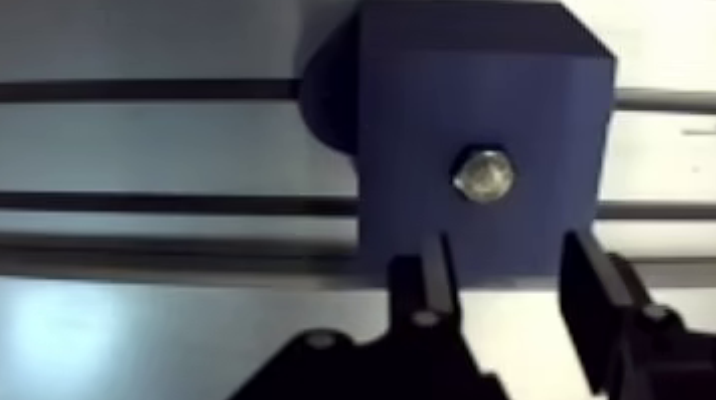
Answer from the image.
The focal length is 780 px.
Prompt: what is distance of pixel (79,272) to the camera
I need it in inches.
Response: Approximately 12.6 inches

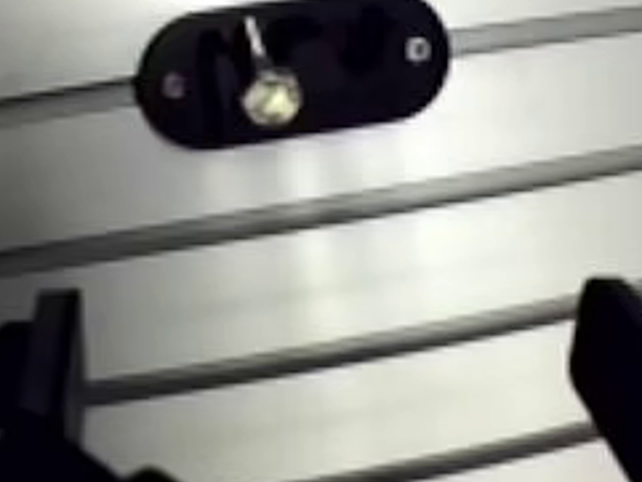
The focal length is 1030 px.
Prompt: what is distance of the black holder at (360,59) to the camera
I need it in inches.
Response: Approximately 12.9 inches

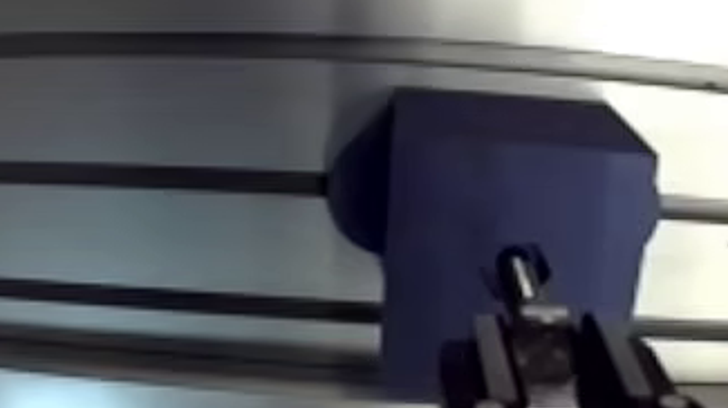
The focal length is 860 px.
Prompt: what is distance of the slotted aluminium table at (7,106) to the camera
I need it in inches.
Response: Approximately 12.1 inches

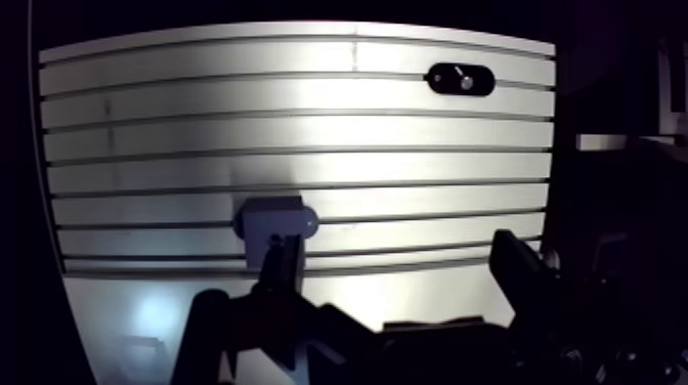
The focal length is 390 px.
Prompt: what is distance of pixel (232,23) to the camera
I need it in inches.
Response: Approximately 18.6 inches

